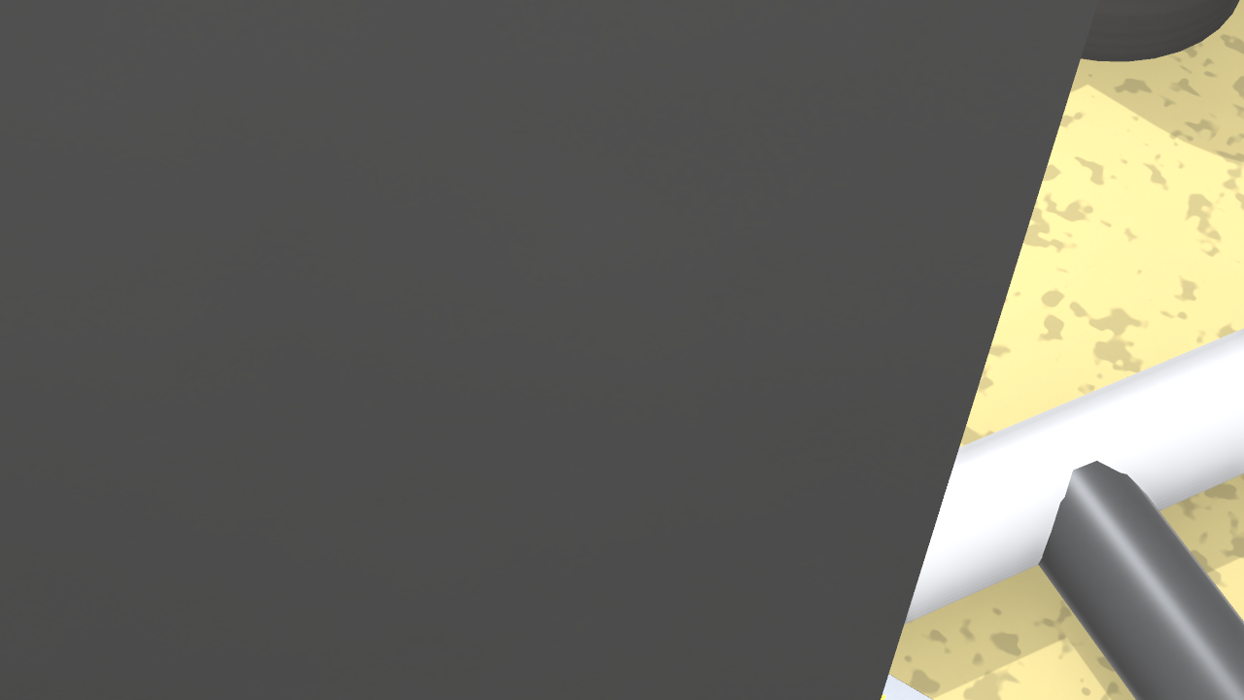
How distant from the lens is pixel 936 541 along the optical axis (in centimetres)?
44.9

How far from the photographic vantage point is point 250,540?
0.865ft

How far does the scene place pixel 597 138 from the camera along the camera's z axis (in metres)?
0.21

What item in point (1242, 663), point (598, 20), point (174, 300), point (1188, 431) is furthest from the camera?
point (1188, 431)

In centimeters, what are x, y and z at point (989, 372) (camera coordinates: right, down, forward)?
(7.8, 0.5, 50.5)

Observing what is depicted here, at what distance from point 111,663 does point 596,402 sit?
77 mm

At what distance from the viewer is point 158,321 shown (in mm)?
232

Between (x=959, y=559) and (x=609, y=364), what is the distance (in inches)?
8.85

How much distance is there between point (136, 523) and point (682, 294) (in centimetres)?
7.0

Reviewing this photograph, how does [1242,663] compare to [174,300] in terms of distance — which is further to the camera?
[1242,663]

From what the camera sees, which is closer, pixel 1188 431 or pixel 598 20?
pixel 598 20

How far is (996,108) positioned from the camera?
0.21m

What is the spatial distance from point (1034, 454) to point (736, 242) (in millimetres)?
247

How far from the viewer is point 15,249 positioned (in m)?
0.22

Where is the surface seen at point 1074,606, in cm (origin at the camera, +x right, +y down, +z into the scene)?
(8.6, 4.9, 45.8)

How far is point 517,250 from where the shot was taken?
0.738ft

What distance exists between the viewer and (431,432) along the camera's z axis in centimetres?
24.8

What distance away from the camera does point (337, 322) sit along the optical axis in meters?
0.23

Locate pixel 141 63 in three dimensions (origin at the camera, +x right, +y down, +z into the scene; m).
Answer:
(-0.041, -0.024, 0.204)

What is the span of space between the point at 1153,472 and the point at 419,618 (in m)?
0.23

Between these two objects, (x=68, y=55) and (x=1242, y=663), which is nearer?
(x=68, y=55)

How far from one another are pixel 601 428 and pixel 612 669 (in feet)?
0.17

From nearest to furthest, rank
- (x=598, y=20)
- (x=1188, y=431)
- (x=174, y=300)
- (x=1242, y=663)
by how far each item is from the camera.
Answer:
(x=598, y=20)
(x=174, y=300)
(x=1242, y=663)
(x=1188, y=431)
